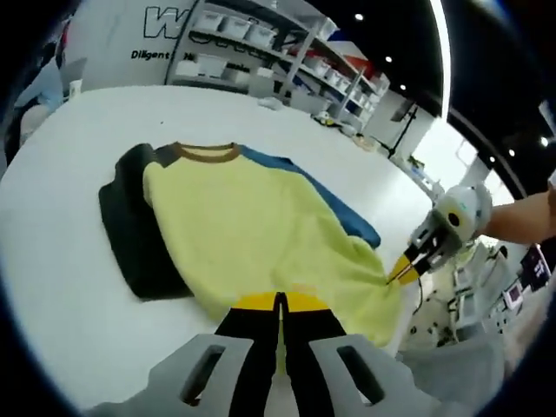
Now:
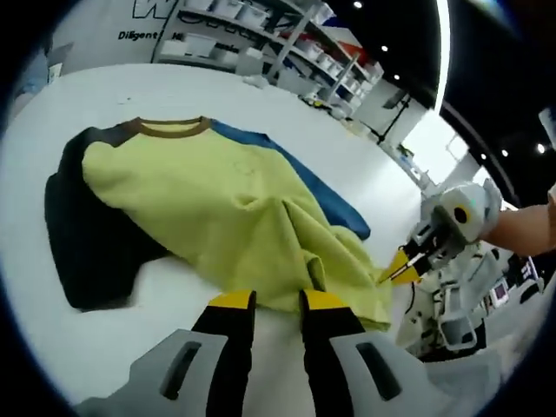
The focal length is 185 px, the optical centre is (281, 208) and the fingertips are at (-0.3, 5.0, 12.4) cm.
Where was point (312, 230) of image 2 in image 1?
[332, 243]
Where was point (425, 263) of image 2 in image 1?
[425, 264]
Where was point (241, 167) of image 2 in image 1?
[270, 189]
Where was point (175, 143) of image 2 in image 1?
[214, 167]
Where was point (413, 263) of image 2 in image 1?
[414, 264]
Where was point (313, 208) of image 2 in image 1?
[333, 221]
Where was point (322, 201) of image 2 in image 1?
[340, 217]
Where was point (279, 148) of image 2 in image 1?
[301, 171]
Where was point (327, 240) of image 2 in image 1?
[344, 251]
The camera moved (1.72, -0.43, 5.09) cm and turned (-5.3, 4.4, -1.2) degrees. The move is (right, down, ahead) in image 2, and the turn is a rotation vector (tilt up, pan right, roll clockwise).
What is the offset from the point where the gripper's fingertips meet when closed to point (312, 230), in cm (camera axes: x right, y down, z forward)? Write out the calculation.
Match in image 1: (332, 243)
Lens distortion: too large to triangulate
Estimated depth ≈ 14.2 cm
Right of the camera = (x − centre x) × depth / focal length = (312 − 281) × 14.2 / 185 = 2.4 cm
Down from the camera = (y − centre y) × depth / focal length = (230 − 208) × 14.2 / 185 = 1.7 cm
Offset = (right, down, depth) − fingertips = (2.4, 1.7, 14.2) − (-0.3, 5.0, 12.4) = (2.7, -3.3, 1.8) cm
Is that point where the fingertips would close? no
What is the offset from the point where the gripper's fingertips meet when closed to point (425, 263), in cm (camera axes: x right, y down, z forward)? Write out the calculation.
Match in image 1: (425, 264)
Lens distortion: too large to triangulate
Estimated depth ≈ 17.7 cm
Right of the camera ≈ 18.5 cm
Down from the camera ≈ 7.2 cm
Offset = (right, down, depth) − fingertips = (18.5, 7.2, 17.7) − (-0.3, 5.0, 12.4) = (18.8, 2.2, 5.3) cm
Is that point where the fingertips would close? no
